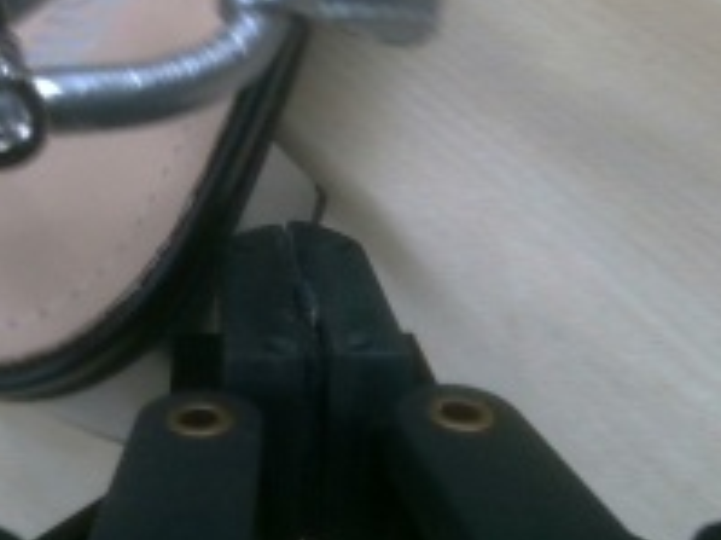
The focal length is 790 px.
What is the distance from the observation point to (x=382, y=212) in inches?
5.30

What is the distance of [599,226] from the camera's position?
13.2 centimetres

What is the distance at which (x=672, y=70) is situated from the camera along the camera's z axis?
0.140 m

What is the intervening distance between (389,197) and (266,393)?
0.066m

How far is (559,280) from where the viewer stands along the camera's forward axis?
0.130 m

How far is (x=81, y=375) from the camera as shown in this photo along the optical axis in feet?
0.296

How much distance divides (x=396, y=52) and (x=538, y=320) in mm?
54

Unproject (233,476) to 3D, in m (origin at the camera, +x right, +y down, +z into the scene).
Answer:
(-0.010, 0.016, 0.062)

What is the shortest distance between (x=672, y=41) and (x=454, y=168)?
42mm

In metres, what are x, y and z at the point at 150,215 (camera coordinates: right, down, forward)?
(-0.025, -0.007, 0.092)

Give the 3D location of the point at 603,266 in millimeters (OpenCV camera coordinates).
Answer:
(36, -1, 130)

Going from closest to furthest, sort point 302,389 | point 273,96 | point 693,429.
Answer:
point 302,389 < point 273,96 < point 693,429

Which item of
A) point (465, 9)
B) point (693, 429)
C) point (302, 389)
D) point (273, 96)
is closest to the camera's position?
point (302, 389)

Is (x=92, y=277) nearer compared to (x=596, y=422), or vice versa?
(x=92, y=277)

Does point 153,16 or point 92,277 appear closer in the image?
point 92,277

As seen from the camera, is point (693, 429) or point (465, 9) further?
point (465, 9)

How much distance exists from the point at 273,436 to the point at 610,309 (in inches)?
2.73

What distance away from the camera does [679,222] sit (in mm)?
131

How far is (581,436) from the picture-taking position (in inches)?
4.81

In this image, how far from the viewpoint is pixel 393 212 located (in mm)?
135

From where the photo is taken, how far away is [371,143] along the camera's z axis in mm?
139

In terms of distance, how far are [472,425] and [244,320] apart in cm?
2.5
